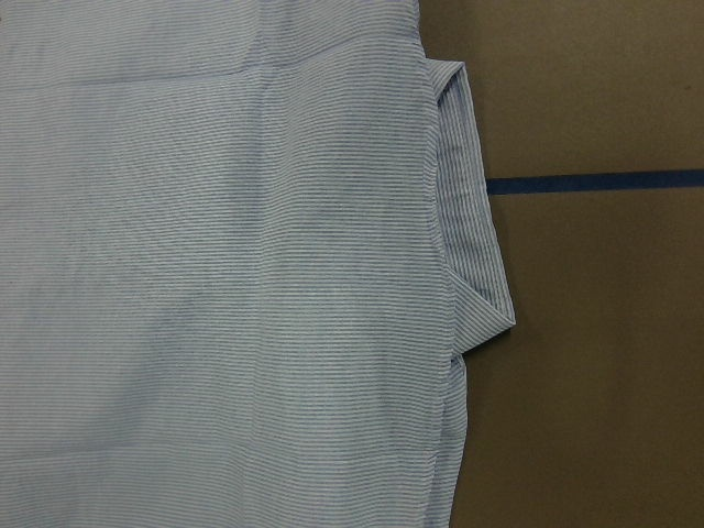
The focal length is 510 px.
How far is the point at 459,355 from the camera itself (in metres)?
0.31

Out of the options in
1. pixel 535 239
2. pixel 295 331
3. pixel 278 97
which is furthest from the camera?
pixel 278 97

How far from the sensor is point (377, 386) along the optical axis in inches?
12.28

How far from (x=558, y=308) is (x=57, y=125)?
1.277ft

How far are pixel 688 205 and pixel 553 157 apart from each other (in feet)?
0.25

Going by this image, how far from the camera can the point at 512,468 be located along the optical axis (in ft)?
0.99

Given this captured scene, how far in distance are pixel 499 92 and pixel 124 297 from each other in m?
0.29

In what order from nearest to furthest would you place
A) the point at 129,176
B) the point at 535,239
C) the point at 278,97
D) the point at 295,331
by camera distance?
the point at 535,239 → the point at 295,331 → the point at 278,97 → the point at 129,176

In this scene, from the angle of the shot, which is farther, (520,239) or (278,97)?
(278,97)

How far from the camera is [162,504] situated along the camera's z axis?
1.173ft

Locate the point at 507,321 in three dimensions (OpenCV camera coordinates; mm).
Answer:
(90, 35, 297)

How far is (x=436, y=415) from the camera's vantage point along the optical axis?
0.996 feet

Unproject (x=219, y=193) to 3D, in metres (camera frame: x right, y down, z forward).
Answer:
(-0.094, -0.049, 0.357)

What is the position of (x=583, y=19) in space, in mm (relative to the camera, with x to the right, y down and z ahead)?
(138, -145, 303)

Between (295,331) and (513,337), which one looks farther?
(295,331)

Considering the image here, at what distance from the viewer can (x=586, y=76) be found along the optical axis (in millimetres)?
301

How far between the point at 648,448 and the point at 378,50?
28.0 centimetres

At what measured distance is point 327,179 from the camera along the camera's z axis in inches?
12.60

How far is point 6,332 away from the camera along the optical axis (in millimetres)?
394

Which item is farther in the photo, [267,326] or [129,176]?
[129,176]

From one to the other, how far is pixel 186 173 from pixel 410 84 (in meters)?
0.17

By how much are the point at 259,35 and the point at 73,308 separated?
243 millimetres

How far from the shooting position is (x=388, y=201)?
0.32m
